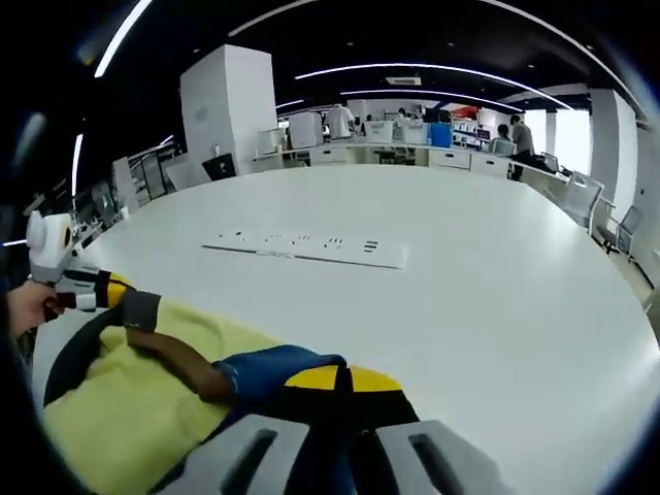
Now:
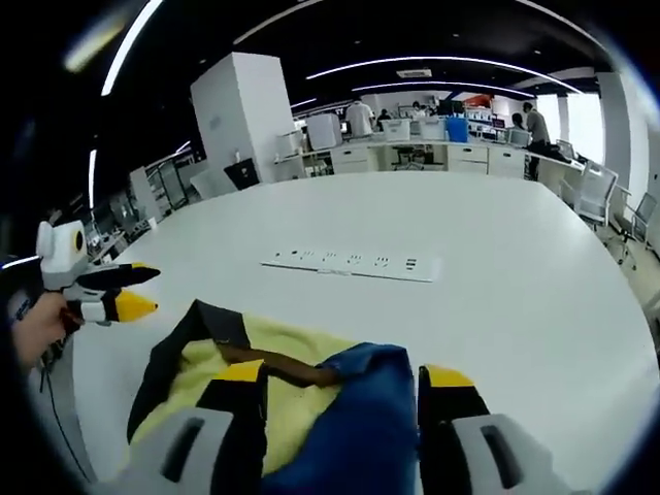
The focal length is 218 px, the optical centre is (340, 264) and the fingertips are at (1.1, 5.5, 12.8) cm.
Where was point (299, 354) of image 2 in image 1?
[204, 345]
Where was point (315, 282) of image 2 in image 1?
[258, 264]
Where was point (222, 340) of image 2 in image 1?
[131, 324]
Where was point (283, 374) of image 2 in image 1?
[177, 371]
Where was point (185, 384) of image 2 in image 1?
[97, 371]
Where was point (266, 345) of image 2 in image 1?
[175, 332]
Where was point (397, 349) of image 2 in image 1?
[326, 356]
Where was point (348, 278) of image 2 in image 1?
[297, 262]
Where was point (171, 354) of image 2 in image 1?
[90, 338]
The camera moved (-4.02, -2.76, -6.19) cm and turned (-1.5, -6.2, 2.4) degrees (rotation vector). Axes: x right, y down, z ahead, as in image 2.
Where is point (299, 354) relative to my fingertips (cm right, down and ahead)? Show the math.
In image 1: (204, 345)
Lens distortion: too large to triangulate
Estimated depth ≈ 19.9 cm
Right of the camera ≈ -4.0 cm
Down from the camera ≈ 8.8 cm
Offset = (right, down, depth) - fingertips = (-4.0, 8.8, 19.9) - (1.1, 5.5, 12.8) = (-5.1, 3.3, 7.1) cm
Is that point where the fingertips would close? no
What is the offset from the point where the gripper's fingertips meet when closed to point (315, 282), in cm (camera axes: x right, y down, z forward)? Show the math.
In image 1: (258, 264)
Lens distortion: too large to triangulate
Estimated depth ≈ 30.9 cm
Right of the camera ≈ -3.6 cm
Down from the camera ≈ 2.4 cm
Offset = (right, down, depth) - fingertips = (-3.6, 2.4, 30.9) - (1.1, 5.5, 12.8) = (-4.7, -3.1, 18.1) cm
Is that point where the fingertips would close? no
